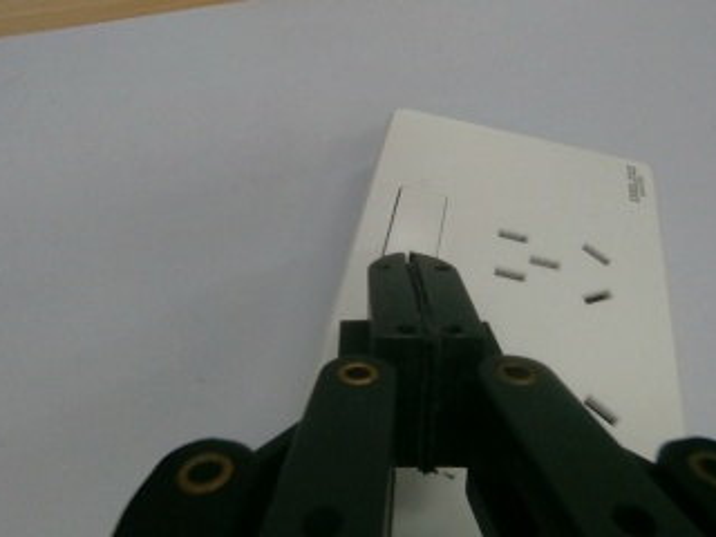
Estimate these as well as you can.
**Question:** Please identify which of the spot at pixel (173, 439) and the spot at pixel (654, 133) is nearest the camera.
**Answer:** the spot at pixel (173, 439)

**Question:** Check whether the camera can see a rocker switch.
**Answer:** yes

**Question:** Give the pixel coordinates of the white power strip.
**Answer:** (509, 291)

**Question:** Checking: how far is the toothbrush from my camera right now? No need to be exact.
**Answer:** This photo doesn't show any toothbrush.

